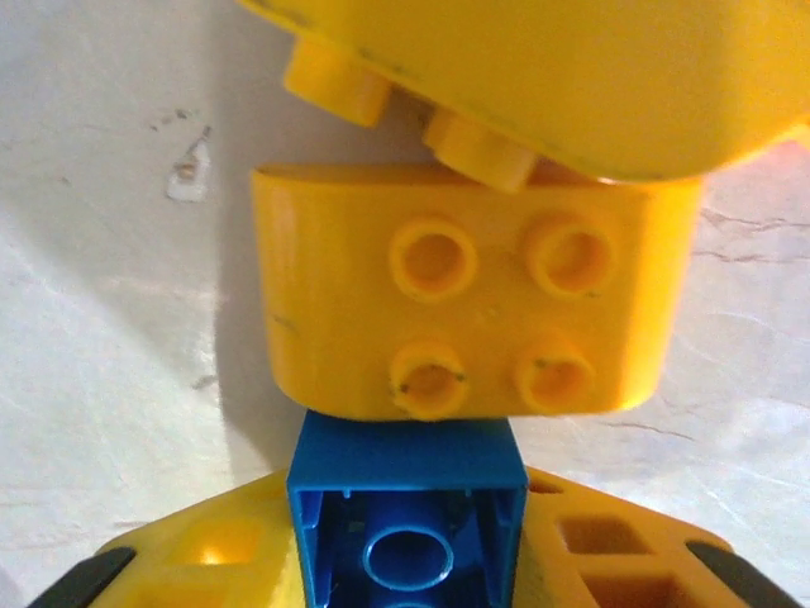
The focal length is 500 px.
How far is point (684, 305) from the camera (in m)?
0.084
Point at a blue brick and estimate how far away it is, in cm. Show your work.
Location: (406, 507)
Endpoints: (291, 508), (520, 519)
Size in pixels = √((520 - 291)² + (519 - 508)²) = 229 px
True size ≈ 3.1 cm
Distance = focal length × true size / size in pixels = 500 × 3.1 / 229 = 6.8 cm
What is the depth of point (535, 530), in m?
0.066
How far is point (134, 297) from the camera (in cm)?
7.9
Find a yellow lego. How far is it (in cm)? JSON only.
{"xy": [432, 297], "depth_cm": 5.7}
